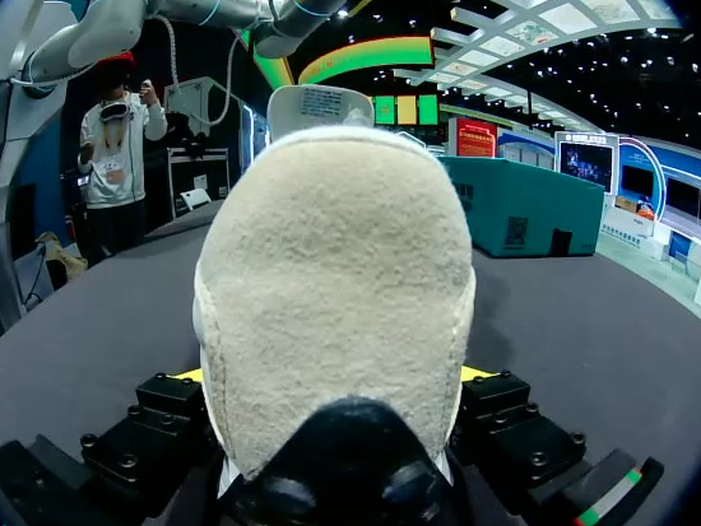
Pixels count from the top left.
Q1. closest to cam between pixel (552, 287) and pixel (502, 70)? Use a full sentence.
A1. Between pixel (552, 287) and pixel (502, 70), the one more in the foreground is pixel (552, 287).

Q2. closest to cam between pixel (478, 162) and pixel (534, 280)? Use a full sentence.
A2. Between pixel (478, 162) and pixel (534, 280), the one more in the foreground is pixel (534, 280).

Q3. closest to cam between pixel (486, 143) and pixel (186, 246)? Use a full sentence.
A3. Between pixel (486, 143) and pixel (186, 246), the one more in the foreground is pixel (186, 246).

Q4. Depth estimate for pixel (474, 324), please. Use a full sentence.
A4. Pixel (474, 324) sits 20.2 cm from the camera.

